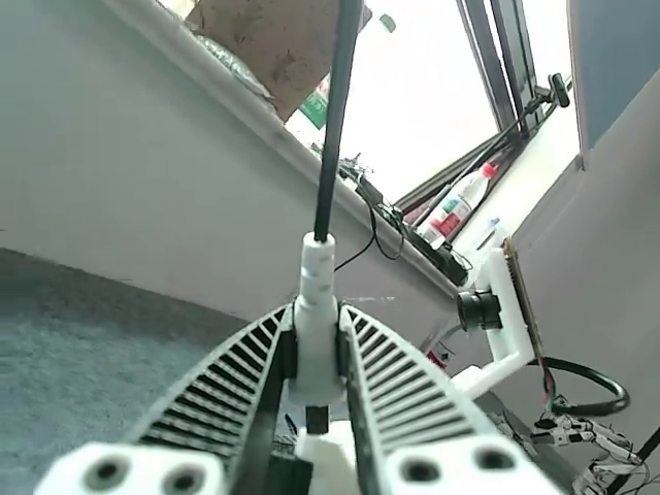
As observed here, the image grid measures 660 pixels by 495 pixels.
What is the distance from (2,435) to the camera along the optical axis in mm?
280

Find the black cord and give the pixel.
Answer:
(332, 124)

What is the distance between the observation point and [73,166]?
1.468ft

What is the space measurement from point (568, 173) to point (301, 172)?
82.3 centimetres

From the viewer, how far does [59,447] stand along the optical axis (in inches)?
11.85

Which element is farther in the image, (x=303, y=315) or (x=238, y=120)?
(x=238, y=120)

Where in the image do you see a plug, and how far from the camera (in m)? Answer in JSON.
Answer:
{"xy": [315, 270], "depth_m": 0.123}

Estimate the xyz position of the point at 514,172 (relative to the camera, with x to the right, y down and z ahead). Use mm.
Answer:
(486, -202, 1231)

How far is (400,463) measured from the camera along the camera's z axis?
73mm

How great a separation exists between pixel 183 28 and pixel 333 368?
0.39 metres

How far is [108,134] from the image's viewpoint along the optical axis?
45.0cm

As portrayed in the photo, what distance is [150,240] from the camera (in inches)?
21.52

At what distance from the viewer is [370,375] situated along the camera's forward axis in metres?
0.10

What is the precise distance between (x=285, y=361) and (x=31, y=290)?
0.40 meters

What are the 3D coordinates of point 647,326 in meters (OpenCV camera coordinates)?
(0.850, 0.205, 1.249)

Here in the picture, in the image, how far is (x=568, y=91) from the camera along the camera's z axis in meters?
1.11

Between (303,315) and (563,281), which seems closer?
(303,315)

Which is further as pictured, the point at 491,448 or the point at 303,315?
the point at 303,315

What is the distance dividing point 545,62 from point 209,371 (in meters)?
1.26
